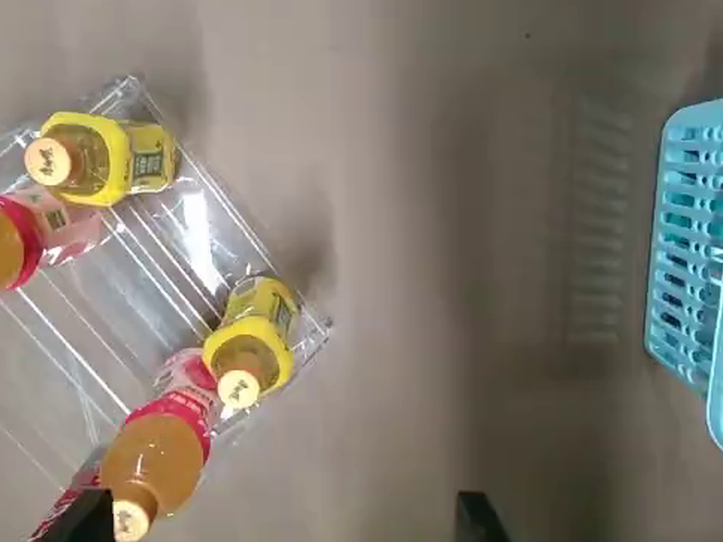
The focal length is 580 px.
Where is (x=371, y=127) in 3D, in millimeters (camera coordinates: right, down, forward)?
(8, -138, 572)

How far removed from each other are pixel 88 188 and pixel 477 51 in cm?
37.5

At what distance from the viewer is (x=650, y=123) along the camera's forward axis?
59.3cm

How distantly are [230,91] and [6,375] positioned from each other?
1.270 feet

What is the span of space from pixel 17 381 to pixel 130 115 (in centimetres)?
31.3

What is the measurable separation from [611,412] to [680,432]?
0.086m

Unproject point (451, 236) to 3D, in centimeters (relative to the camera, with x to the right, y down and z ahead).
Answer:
(9.1, -3.4, 60.0)

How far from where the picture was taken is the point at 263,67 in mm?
554

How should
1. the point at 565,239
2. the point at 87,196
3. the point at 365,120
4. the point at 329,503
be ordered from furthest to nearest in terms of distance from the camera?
the point at 329,503 > the point at 565,239 > the point at 365,120 > the point at 87,196

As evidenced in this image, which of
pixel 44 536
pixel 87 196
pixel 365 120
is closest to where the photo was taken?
pixel 44 536

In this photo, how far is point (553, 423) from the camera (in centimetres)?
65.3

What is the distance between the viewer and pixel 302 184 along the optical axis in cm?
57.8

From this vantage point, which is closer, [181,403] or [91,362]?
[181,403]

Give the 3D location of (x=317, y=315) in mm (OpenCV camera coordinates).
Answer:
(-47, 47, 607)

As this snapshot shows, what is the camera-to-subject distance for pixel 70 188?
37.3cm

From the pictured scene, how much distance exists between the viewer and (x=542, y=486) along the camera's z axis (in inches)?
26.32

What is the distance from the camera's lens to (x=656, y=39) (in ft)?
1.893

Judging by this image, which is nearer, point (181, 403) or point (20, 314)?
point (181, 403)

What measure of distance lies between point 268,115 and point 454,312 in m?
0.275

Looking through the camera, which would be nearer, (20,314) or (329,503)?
(20,314)

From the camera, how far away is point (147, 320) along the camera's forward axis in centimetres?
59.3

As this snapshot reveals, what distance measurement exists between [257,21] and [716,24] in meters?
0.426

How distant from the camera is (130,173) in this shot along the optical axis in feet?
1.359
